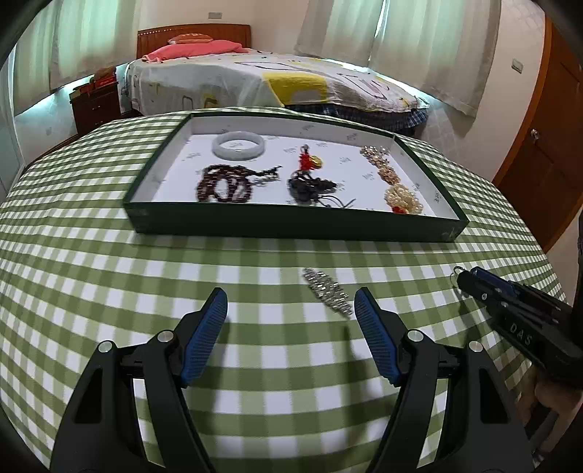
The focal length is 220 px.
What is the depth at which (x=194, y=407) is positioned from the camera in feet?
0.286

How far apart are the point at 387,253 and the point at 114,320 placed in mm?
223

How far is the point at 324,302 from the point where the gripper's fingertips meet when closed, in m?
0.030

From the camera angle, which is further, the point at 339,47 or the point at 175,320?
the point at 339,47

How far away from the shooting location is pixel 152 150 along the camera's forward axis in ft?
0.835

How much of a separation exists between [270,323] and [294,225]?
0.074 metres

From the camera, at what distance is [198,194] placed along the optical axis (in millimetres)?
192

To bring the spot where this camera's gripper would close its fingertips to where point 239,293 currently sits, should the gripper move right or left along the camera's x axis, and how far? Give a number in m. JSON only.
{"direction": "left", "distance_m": 0.034}

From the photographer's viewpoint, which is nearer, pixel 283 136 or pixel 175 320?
pixel 175 320

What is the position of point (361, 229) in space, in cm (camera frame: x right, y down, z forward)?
(5.8, -0.5, 17.9)

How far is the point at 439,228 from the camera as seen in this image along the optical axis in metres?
0.189

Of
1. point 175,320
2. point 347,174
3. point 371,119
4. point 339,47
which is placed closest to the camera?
point 175,320

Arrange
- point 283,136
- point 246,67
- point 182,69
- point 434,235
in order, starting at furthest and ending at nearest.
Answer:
point 182,69, point 246,67, point 283,136, point 434,235

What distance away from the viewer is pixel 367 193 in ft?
0.800

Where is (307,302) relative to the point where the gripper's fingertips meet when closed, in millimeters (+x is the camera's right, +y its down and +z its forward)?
(11, 10, 15)

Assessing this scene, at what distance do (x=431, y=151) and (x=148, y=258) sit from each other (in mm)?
636

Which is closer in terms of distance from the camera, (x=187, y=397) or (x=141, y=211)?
(x=187, y=397)

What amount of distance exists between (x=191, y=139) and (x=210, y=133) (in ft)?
0.102

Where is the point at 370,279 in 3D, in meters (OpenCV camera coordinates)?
(0.061, 0.035, 0.165)

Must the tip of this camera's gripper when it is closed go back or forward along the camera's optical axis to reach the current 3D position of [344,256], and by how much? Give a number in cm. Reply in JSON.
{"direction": "forward", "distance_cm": 4.7}

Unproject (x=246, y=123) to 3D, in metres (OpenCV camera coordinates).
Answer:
(-0.065, -0.163, 0.293)

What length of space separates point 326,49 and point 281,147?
6.148ft

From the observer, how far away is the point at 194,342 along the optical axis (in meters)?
0.073

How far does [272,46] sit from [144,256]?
8.805ft

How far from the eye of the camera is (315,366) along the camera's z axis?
116 mm

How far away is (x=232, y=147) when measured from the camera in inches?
10.68

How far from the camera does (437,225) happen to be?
0.185 m
